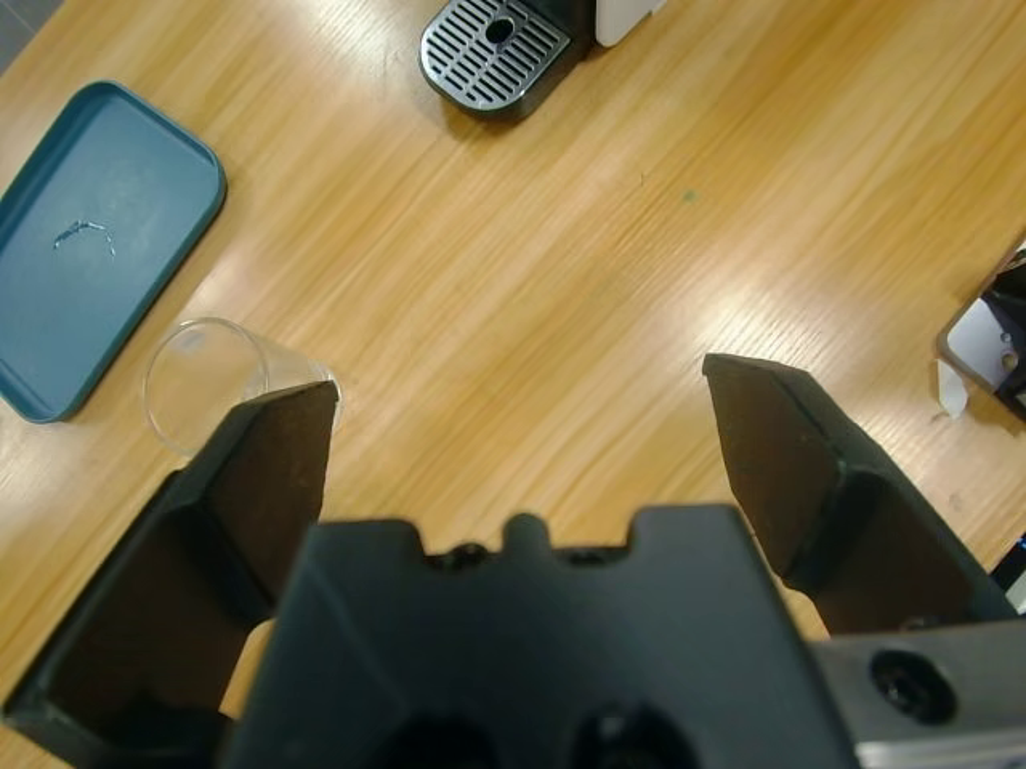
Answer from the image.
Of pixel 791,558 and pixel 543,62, pixel 543,62 is lower.
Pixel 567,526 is 0 millimetres above the table.
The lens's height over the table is 303 millimetres.
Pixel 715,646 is 256 millimetres above the table.
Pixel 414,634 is 258 millimetres above the table.
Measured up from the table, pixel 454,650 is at 259 millimetres.
